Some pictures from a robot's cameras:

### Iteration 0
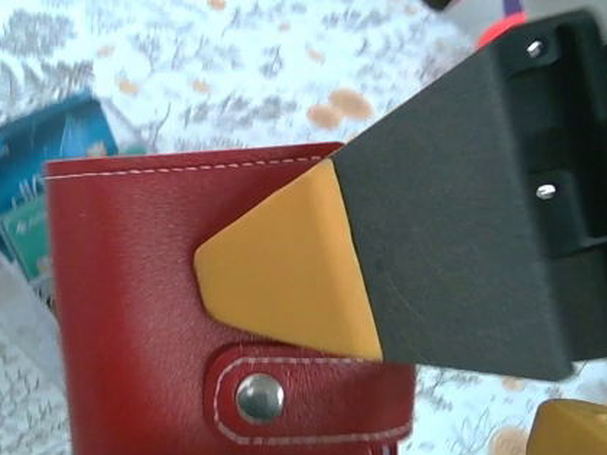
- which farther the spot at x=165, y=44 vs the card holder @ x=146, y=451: spot at x=165, y=44
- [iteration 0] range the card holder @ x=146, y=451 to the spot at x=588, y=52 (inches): 4

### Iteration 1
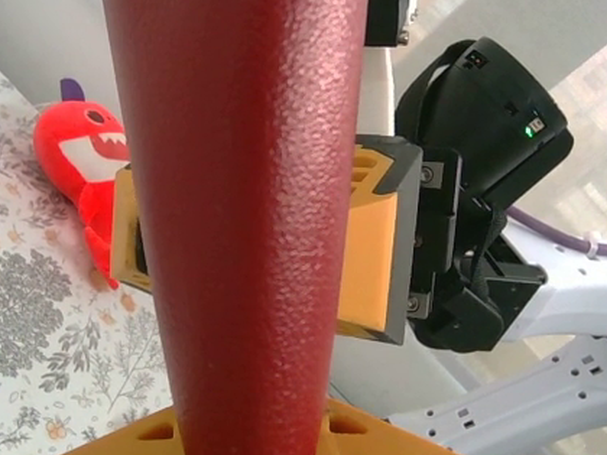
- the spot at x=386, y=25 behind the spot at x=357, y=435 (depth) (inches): 5

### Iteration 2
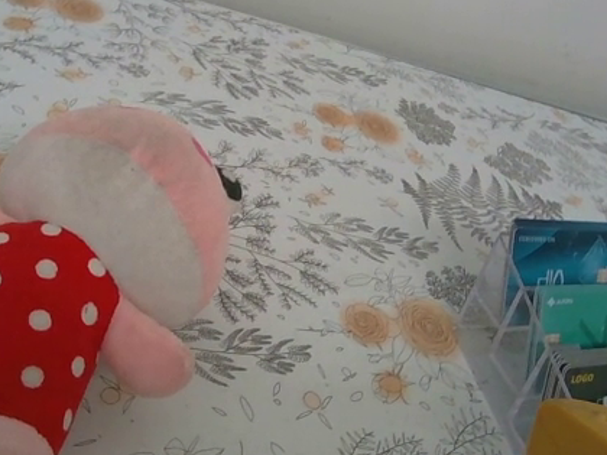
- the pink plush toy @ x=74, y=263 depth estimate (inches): 8
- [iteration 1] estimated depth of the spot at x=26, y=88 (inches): 31
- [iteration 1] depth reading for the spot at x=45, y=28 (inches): 30
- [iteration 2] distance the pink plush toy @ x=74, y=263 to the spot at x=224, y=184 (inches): 4
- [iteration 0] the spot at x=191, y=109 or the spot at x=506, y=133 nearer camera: spot at x=506, y=133
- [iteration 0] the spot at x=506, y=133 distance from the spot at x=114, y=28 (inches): 17
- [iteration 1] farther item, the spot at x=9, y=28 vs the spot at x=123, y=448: spot at x=9, y=28
